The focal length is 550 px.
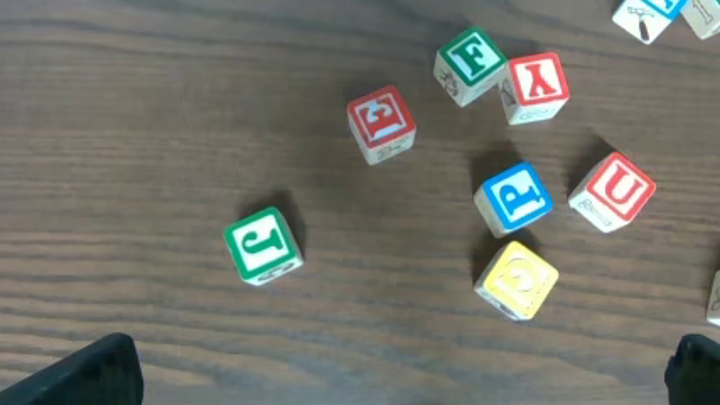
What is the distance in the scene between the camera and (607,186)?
0.950ft

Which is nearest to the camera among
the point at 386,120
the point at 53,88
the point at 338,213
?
the point at 386,120

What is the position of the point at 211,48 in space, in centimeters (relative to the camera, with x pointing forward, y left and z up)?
(34.8, 9.3, 9.8)

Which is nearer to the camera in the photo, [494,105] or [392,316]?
[392,316]

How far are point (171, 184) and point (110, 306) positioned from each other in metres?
0.07

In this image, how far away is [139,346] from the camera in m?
0.31

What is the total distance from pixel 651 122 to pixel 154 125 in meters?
0.31

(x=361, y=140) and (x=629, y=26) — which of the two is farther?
(x=629, y=26)

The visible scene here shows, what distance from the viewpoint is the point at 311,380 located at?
303mm

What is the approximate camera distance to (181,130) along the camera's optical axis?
1.105 ft

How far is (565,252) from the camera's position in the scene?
1.027ft

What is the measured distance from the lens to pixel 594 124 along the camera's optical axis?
12.96 inches

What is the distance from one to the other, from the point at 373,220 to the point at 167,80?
15.5 centimetres

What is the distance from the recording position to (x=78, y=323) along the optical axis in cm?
31.4

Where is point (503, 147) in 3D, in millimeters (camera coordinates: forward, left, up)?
(328, -88, 34)

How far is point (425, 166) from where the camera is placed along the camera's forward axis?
32.7 cm

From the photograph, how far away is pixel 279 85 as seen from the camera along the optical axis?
341 millimetres

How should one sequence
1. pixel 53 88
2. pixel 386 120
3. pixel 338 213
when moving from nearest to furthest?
pixel 386 120, pixel 338 213, pixel 53 88

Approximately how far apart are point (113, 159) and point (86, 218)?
3.7cm

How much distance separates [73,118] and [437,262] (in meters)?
0.23

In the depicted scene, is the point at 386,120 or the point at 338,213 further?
the point at 338,213

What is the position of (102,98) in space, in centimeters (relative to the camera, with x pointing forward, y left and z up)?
(34.3, 15.7, 6.4)

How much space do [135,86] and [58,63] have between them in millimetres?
52
